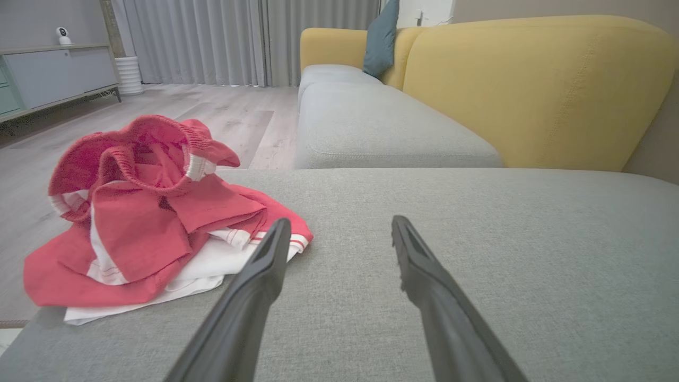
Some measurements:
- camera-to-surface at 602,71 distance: 54 cm.
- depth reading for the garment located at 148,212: 22 cm.
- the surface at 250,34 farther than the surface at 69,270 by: 297 cm.
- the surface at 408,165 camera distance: 66 cm.
